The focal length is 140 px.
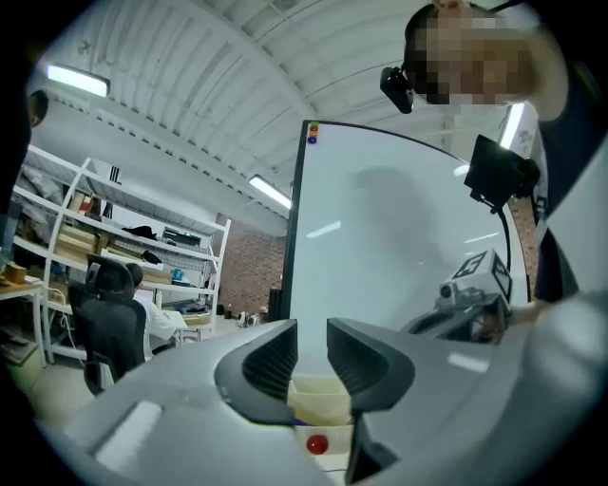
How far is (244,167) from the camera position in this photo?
195.4 centimetres

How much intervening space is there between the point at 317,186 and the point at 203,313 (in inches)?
75.50

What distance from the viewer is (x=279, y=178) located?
218.8 centimetres

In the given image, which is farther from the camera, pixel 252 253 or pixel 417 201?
pixel 252 253

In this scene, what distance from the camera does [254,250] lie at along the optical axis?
406.1cm

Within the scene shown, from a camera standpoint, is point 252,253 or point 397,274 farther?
point 252,253

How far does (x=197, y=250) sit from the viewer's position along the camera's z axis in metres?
2.405

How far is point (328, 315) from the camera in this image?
259mm

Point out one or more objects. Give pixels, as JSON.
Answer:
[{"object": "tray", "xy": [319, 403]}]

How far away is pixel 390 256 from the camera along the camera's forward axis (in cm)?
29.1

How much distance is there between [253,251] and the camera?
13.344 feet

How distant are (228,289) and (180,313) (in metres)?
3.178

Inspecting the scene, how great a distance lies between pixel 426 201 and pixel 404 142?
26.8 cm

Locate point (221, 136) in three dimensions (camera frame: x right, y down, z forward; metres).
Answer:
(-1.097, -1.392, 1.397)

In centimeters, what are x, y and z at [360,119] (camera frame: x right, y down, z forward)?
(57.2, -138.0, 120.8)

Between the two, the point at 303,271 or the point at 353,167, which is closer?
the point at 303,271

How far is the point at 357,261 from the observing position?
28.9cm

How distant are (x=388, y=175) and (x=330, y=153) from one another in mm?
179
